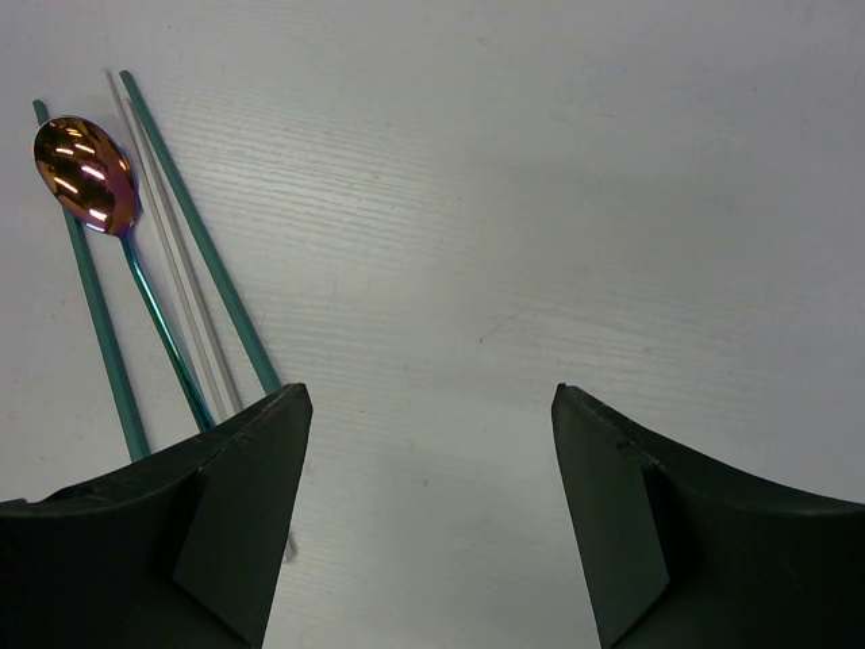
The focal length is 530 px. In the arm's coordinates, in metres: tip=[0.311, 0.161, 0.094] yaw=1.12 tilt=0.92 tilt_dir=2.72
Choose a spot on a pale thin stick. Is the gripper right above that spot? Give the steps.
Pale thin stick: at (173, 250)
Where the gripper would land: (439, 381)
Gap right in the picture ≈ -0.126 m
Gap up in the picture ≈ 0.062 m
Picture right, in the arm's axes = (cos(yaw), sin(yaw)) = (cos(1.12), sin(1.12)) = (0.436, 0.900)
Picture up, in the arm's axes = (-sin(yaw), cos(yaw)) = (-0.900, 0.436)
Move = gap right · picture right + gap up · picture up = -0.126 · (0.436, 0.900) + 0.062 · (-0.900, 0.436) = (-0.111, -0.086) m
Goal = tip + move = (0.311, 0.161) + (-0.111, -0.086) = (0.200, 0.075) m
Distance to move = √((-0.111)² + (-0.086)²) = 0.140 m
Lined up (within 0.02 m)? 0.140 ≥ 0.02, so no
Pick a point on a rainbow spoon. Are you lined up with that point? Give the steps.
Rainbow spoon: at (88, 176)
Where the gripper would land: (439, 381)
Gap right in the picture ≈ -0.156 m
Gap up in the picture ≈ 0.093 m
Picture right, in the arm's axes = (cos(yaw), sin(yaw)) = (cos(1.12), sin(1.12)) = (0.436, 0.900)
Picture up, in the arm's axes = (-sin(yaw), cos(yaw)) = (-0.900, 0.436)
Move = gap right · picture right + gap up · picture up = -0.156 · (0.436, 0.900) + 0.093 · (-0.900, 0.436) = (-0.152, -0.100) m
Goal = tip + move = (0.311, 0.161) + (-0.152, -0.100) = (0.159, 0.061) m
Distance to move = √((-0.152)² + (-0.100)²) = 0.182 m
Lined up (within 0.02 m)? 0.182 ≥ 0.02, so no
